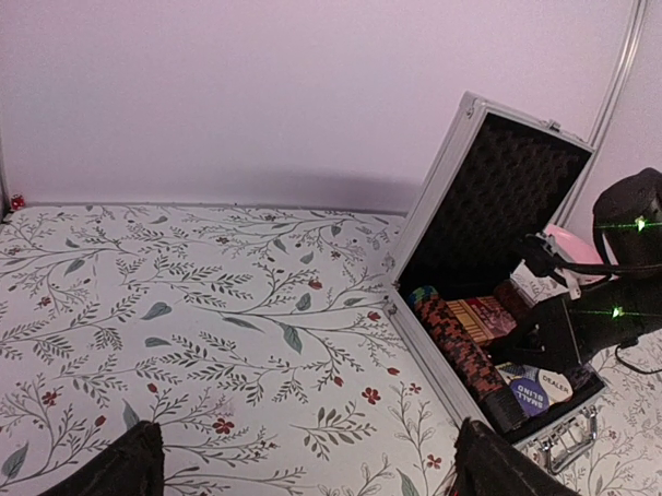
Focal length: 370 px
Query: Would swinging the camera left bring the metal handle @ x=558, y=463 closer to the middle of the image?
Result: no
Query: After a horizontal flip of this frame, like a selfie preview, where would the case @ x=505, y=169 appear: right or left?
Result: left
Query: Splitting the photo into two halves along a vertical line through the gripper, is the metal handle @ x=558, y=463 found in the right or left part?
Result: right
